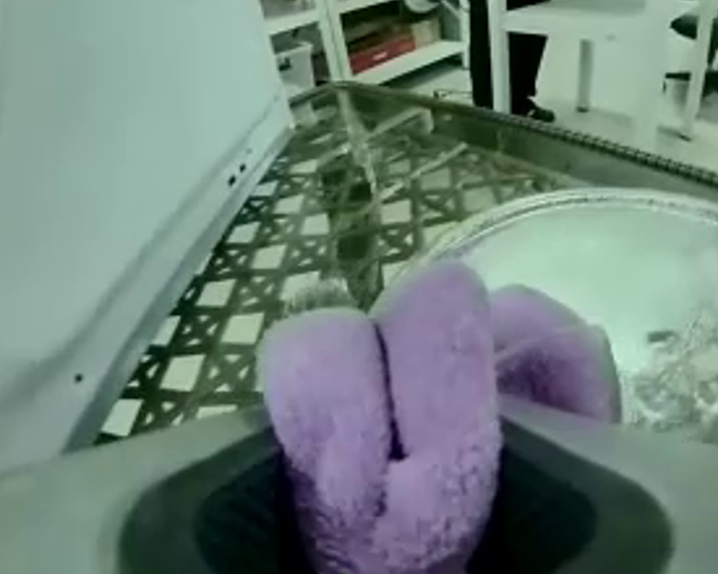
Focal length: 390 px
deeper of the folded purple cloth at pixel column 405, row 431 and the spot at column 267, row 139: spot at column 267, row 139
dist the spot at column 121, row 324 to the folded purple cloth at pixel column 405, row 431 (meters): 0.142
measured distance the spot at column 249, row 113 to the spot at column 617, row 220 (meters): 0.230
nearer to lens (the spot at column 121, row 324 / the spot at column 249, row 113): spot at column 121, row 324
